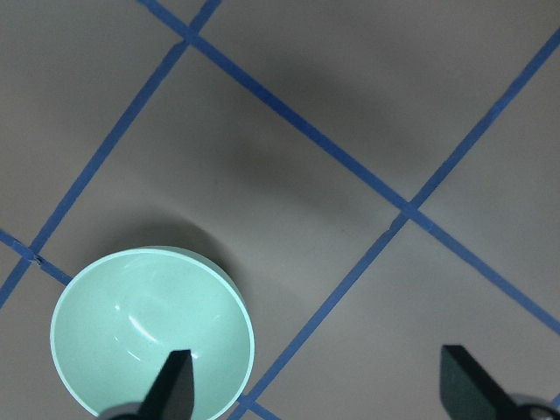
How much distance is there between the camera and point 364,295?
14.16 inches

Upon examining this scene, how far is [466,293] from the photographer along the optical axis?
0.360 meters

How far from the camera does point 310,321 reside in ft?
1.190

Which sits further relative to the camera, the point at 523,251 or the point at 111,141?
the point at 523,251

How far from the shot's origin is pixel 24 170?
337 mm

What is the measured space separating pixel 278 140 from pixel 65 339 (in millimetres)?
222

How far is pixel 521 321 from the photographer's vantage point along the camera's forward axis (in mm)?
365

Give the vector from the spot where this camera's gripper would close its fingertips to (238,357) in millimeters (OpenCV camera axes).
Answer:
(-47, 57, 158)

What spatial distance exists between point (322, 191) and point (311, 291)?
0.295ft

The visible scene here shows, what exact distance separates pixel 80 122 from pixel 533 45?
1.225ft

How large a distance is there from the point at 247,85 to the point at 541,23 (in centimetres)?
24.2

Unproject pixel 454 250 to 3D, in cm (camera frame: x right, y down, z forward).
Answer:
(15.0, 3.4, 35.4)

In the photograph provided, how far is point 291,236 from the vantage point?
350 mm

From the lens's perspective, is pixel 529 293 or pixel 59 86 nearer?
pixel 59 86

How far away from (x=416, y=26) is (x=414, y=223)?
0.526 ft

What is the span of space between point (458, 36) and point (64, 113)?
324 mm

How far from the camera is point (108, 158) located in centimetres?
33.6

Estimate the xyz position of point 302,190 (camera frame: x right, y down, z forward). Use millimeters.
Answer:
(17, -18, 343)

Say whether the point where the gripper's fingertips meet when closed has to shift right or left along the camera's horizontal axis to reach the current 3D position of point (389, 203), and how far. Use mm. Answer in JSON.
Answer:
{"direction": "right", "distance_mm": 79}

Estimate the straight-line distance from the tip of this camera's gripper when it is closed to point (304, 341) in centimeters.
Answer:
21.4

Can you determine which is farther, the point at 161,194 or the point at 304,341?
the point at 304,341

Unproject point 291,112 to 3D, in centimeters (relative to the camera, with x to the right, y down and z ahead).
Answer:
(0.8, -8.1, 33.2)

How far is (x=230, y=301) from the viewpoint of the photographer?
1.122 ft

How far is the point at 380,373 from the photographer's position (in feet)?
1.221

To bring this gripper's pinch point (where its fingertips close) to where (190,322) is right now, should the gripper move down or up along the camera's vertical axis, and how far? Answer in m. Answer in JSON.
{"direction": "down", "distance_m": 0.038}
